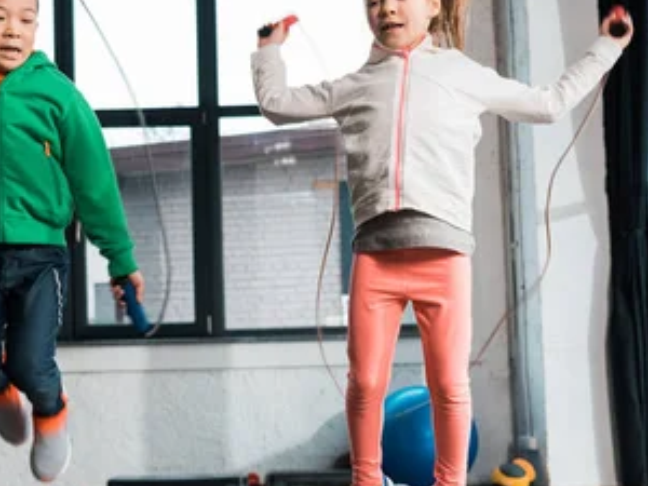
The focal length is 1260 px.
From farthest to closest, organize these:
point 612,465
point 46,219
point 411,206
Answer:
point 612,465
point 46,219
point 411,206

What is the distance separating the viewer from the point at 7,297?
3.08 m

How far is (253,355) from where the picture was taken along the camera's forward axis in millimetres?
6370

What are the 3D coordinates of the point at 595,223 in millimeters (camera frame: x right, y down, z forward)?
(1262, -89, 5938)

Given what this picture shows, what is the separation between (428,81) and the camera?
258 centimetres

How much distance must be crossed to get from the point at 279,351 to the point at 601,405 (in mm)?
1612

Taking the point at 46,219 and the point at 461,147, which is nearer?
the point at 461,147

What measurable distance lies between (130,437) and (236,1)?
233 cm

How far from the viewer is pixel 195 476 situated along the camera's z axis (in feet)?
19.6

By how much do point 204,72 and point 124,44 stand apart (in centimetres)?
46

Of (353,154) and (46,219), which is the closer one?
(353,154)

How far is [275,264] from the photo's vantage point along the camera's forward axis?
6491 mm

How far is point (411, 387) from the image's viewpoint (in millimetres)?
5841

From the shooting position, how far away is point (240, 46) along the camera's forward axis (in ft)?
21.8

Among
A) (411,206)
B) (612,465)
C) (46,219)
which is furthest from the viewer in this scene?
(612,465)

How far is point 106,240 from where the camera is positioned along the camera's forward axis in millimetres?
3191

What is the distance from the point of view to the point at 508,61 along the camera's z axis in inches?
252

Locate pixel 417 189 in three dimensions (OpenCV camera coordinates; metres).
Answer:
(0.18, -0.11, 2.49)

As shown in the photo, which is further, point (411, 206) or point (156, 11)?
point (156, 11)

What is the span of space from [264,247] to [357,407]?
401 cm

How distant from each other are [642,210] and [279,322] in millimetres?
1896

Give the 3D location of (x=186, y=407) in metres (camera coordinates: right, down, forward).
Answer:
(-0.70, 0.83, 6.36)

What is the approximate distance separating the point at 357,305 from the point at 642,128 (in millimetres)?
3454
